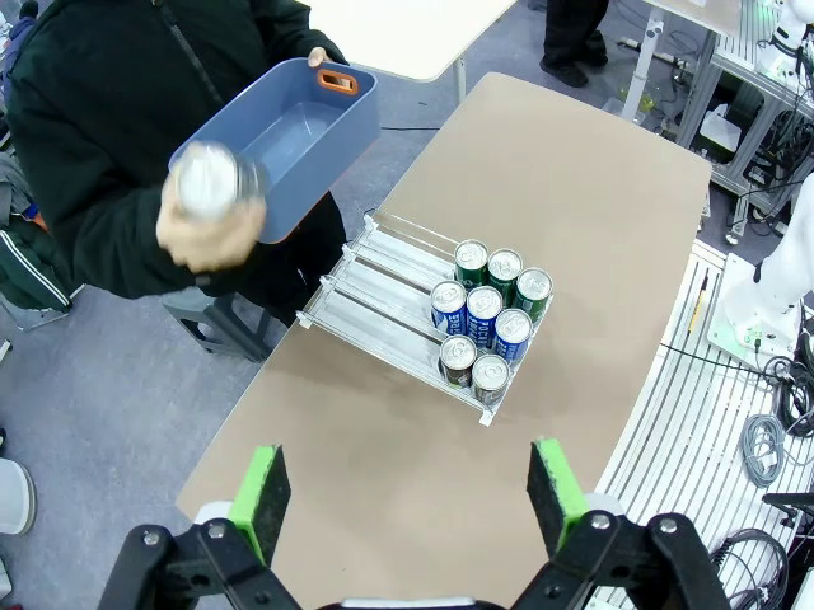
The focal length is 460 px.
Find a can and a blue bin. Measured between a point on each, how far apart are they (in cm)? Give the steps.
Can: at (448, 298), depth ~ 65.1 cm
Blue bin: at (298, 123), depth ~ 69.0 cm
Offset across the image ~ 37.1 cm
Depth offset = 69.0 - 65.1 = 3.9 cm
Straight-line distance = sqrt(offset across the image**2 + depth offset**2) = sqrt(37.1**2 + 3.9**2) = 37.3 cm
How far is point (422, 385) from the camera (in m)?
0.75
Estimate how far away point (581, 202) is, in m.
0.85
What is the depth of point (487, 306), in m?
0.64
